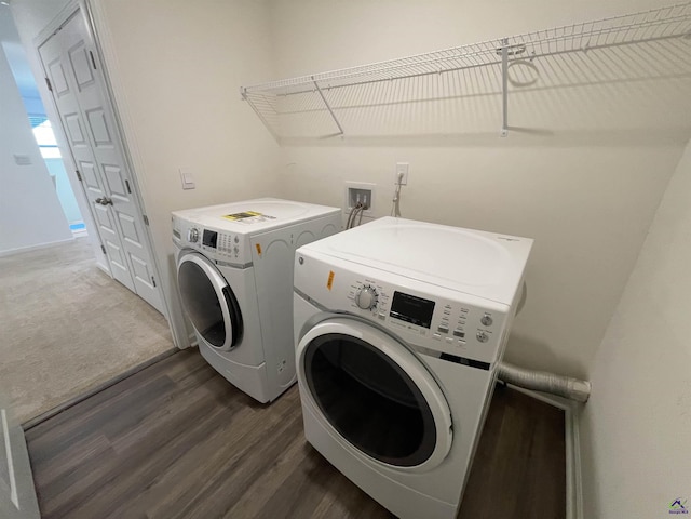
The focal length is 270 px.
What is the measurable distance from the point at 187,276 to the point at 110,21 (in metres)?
1.21

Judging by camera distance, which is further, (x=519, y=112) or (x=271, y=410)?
(x=271, y=410)

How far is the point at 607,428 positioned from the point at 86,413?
2.29 meters

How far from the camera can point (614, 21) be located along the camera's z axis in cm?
90

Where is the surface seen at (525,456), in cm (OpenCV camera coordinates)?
(79, 87, 119)

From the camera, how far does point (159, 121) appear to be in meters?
1.46

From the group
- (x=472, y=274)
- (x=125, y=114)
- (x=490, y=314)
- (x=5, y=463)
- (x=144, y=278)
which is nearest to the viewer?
(x=490, y=314)

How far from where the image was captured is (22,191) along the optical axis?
3338 mm

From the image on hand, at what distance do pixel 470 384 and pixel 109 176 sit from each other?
248 centimetres

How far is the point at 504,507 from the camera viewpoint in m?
1.02

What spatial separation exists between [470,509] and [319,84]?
219 cm

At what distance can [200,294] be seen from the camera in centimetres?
135

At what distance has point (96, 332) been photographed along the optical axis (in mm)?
1983

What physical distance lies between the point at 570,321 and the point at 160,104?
2.33 m

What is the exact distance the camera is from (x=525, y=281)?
1315 mm

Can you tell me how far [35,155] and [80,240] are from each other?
1157mm

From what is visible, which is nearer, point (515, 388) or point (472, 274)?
point (472, 274)

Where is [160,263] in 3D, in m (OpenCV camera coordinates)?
(-1.12, 0.02, 1.63)

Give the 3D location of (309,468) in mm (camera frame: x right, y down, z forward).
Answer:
(-154, 887, 1145)

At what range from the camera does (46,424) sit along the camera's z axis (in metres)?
1.33

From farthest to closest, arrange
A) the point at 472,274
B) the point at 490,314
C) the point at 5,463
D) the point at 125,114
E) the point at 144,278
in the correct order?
1. the point at 144,278
2. the point at 125,114
3. the point at 5,463
4. the point at 472,274
5. the point at 490,314

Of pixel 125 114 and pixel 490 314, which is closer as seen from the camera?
pixel 490 314

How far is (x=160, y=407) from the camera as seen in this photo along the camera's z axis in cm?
142
